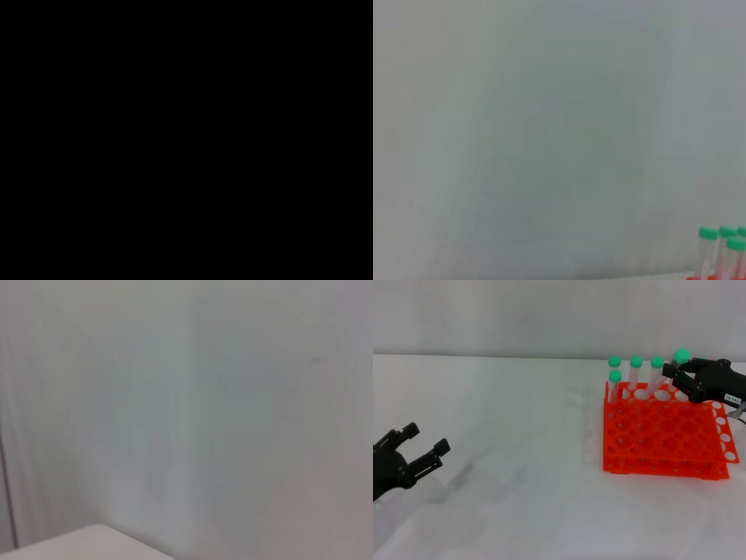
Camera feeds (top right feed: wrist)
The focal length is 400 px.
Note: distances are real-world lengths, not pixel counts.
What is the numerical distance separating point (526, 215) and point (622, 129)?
20.4 centimetres

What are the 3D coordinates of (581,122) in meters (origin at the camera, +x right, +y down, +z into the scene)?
(0.033, -0.026, 0.602)

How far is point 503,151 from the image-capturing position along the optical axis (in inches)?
21.67

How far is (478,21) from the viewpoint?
51.7 cm

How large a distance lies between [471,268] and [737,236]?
0.347 m

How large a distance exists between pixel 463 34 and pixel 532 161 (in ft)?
0.625

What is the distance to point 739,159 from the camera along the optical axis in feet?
2.527

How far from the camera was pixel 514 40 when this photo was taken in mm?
541

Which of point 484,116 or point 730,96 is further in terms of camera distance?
point 730,96

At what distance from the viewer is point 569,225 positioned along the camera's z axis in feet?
1.997

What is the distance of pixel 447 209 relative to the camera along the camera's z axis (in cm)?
52.2

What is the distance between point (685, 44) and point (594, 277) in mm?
410

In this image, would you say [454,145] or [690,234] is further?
[690,234]

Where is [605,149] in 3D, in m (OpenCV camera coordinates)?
(0.072, 0.014, 0.627)

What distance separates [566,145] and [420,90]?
21.7 centimetres

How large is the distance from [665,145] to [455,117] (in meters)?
0.355

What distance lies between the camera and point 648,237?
686 millimetres

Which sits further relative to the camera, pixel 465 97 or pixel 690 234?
pixel 690 234

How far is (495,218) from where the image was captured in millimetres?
552

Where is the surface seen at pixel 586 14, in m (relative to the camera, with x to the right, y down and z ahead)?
(0.038, -0.180, 0.584)

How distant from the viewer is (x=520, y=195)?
0.567 metres
